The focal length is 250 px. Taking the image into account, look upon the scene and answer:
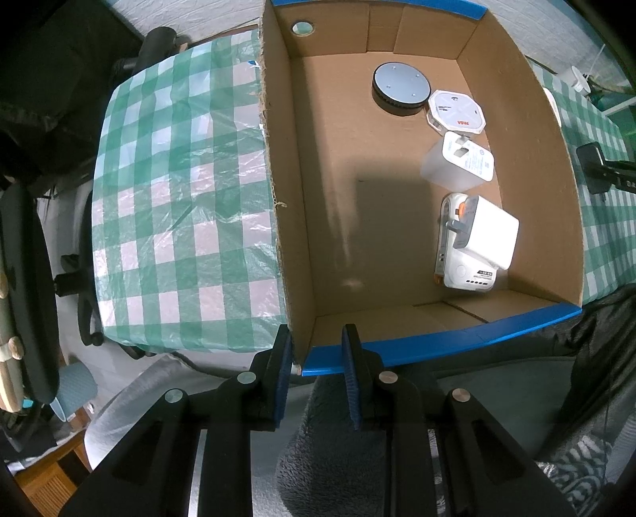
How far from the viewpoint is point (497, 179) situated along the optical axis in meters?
0.209

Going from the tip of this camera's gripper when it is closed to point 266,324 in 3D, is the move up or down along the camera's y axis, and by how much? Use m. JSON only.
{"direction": "down", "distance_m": 0.023}

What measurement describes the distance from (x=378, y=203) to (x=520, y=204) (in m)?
0.158

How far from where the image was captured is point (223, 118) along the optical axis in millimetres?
233

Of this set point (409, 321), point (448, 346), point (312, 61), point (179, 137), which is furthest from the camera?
point (179, 137)

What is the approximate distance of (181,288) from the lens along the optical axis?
0.248 meters

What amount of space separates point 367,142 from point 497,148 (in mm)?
156

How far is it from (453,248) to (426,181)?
0.074m

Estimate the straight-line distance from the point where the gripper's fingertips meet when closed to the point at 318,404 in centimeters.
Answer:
10.2

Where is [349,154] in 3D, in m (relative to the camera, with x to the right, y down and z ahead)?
(0.032, -0.111, 0.220)

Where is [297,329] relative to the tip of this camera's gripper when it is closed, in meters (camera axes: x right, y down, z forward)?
(-0.010, -0.001, -0.003)

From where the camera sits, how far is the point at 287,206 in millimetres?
143

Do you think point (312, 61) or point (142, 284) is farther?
point (142, 284)

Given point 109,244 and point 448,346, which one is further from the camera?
point 109,244

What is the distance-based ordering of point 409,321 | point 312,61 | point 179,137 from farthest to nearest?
point 179,137 > point 312,61 > point 409,321

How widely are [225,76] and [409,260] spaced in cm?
31.2

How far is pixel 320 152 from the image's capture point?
221 millimetres

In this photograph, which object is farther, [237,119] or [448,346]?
[237,119]

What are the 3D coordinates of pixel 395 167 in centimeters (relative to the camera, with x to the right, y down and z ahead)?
(7.8, -9.9, 21.8)

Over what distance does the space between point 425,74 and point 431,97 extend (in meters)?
0.057

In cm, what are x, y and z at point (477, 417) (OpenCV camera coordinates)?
(4.8, 4.5, 5.1)

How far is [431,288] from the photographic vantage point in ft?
0.736

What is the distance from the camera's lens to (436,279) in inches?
8.62

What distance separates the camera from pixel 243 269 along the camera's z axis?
24.5 centimetres

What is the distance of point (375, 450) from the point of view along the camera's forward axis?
130 mm

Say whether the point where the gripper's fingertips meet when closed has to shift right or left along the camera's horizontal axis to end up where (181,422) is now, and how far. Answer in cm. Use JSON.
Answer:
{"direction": "left", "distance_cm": 3.9}

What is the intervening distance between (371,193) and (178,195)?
216 millimetres
